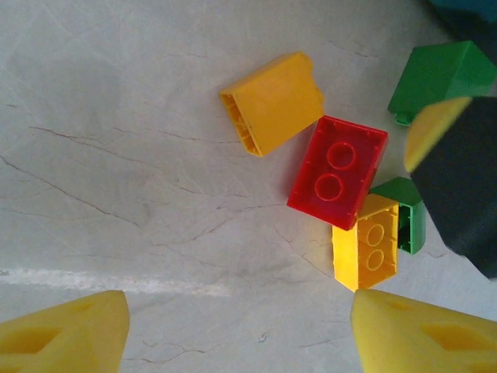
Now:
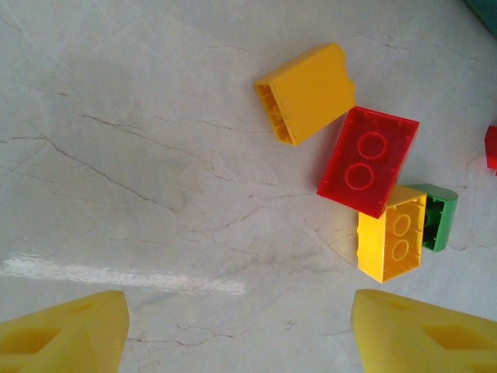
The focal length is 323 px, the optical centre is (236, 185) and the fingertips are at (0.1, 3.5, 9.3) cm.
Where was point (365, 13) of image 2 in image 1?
[334, 21]
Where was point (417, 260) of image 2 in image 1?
[394, 268]
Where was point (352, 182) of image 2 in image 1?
[322, 193]
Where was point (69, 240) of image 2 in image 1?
[24, 257]
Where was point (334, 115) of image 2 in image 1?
[302, 125]
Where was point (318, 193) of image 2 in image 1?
[288, 204]
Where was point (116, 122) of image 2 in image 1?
[72, 134]
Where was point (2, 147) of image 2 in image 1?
out of view
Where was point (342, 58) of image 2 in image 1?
[309, 67]
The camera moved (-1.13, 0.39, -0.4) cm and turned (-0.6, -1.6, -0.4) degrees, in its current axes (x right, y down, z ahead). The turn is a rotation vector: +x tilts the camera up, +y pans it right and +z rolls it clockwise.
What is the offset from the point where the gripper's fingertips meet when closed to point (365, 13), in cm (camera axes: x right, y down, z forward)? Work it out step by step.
In image 1: (334, 21)
Lens distortion: small
Corrected for the turn = (334, 21) rotated by (0.6, 1.6, 0.4) degrees = (346, 16)
Parallax in x = 346 - 365 = -19 px
Pixels from centre = 346 - 236 = 110 px
Depth = (focal length × move right - pixels from centre × move ahead) / parallax = (323 × (-1.13) - 110 × (-0.4)) / (-19) = (-364.99 - (-44)) / (-19) = -320.99 / (-19) = 16.9 cm
Right of the camera = (x - centre x) × depth / focal length = (365 - 236) × 16.9 / 323 = 6.7 cm
Down from the camera = (y - centre y) × depth / focal length = (13 - 185) × 16.9 / 323 = -9.0 cm
Offset = (right, down, depth) - fingertips = (6.7, -9.0, 16.9) - (0.1, 3.5, 9.3) = (6.6, -12.5, 7.6) cm
Would the fingertips close on that exact spot? no
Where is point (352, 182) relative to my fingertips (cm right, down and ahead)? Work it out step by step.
In image 1: (322, 193)
Lens distortion: small
Corrected for the turn = (322, 193) rotated by (0.6, 1.6, 0.4) degrees = (332, 190)
Parallax in x = 332 - 352 = -20 px
Pixels from centre = 332 - 236 = 96 px
Depth = (focal length × move right - pixels from centre × move ahead) / parallax = (323 × (-1.13) - 96 × (-0.4)) / (-20) = (-364.99 - (-38.4)) / (-20) = -326.59 / (-20) = 16.3 cm
Right of the camera = (x - centre x) × depth / focal length = (352 - 236) × 16.3 / 323 = 5.9 cm
Down from the camera = (y - centre y) × depth / focal length = (182 - 185) × 16.3 / 323 = -0.2 cm
Offset = (right, down, depth) - fingertips = (5.9, -0.2, 16.3) - (0.1, 3.5, 9.3) = (5.8, -3.7, 7.0) cm
Would the fingertips close on that exact spot? no
